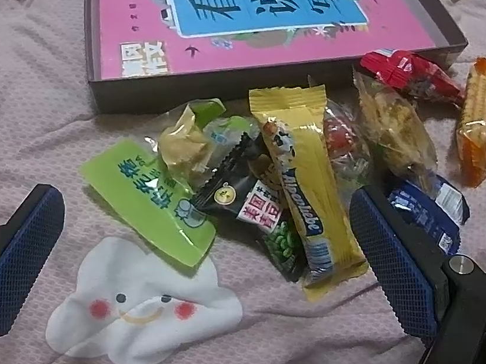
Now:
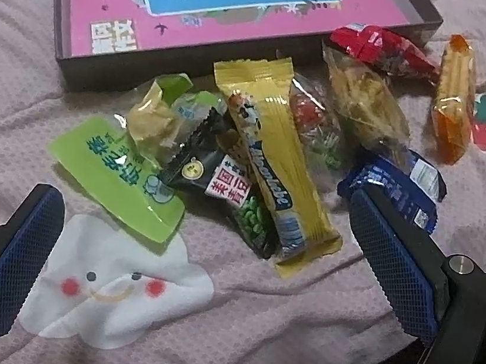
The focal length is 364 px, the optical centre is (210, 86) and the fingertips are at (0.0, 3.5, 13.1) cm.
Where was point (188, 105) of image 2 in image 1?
[221, 130]
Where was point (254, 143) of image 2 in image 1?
[287, 171]
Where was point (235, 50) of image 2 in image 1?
[267, 75]
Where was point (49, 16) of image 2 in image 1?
[79, 35]
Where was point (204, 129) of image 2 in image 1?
[236, 154]
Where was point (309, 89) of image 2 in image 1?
[339, 115]
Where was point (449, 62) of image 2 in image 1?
[474, 85]
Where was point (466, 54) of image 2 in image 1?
out of view
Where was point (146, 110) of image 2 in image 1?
[179, 135]
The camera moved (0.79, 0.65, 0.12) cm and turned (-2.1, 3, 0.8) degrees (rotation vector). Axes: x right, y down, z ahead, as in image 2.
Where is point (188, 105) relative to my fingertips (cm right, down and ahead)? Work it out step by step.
In image 1: (221, 130)
Lens distortion: small
With the camera's turn undone = (221, 130) rotated by (2.1, -3, -0.8) degrees = (202, 116)
Disparity in x = 202 - 188 = 14 px
Pixels from centre = 202 - 210 = -8 px
Depth = (focal length * move right - pixels from centre * move ahead) / disparity = (364 * 0.79 - (-8) * 0.12) / 14 = (287.56 - (-0.96)) / 14 = 288.52 / 14 = 20.6 cm
Right of the camera = (x - centre x) * depth / focal length = (188 - 210) * 20.6 / 364 = -1.2 cm
Down from the camera = (y - centre y) * depth / focal length = (105 - 86) * 20.6 / 364 = 1.1 cm
From the fingertips = (right, down, depth) - fingertips = (-1.2, 1.1, 20.6) - (0.0, 3.5, 13.1) = (-1.2, -2.4, 7.5) cm
Between the fingers? no
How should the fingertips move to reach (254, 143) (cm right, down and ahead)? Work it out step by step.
In image 1: (287, 171)
Lens distortion: too large to triangulate
Estimated depth: about 16.6 cm
Right of the camera = (x - centre x) * depth / focal length = (254 - 210) * 16.6 / 364 = 2.0 cm
Down from the camera = (y - centre y) * depth / focal length = (143 - 86) * 16.6 / 364 = 2.6 cm
From the fingertips = (right, down, depth) - fingertips = (2.0, 2.6, 16.6) - (0.0, 3.5, 13.1) = (2.0, -0.9, 3.5) cm
Between the fingers? no
